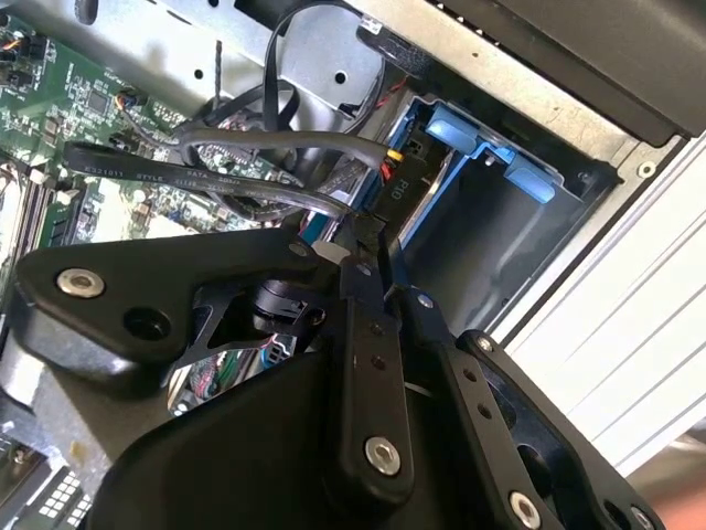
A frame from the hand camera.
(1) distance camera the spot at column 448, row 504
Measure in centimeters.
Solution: 6.8 cm
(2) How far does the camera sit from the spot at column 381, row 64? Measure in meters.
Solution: 0.185 m
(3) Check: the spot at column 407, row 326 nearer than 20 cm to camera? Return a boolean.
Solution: True
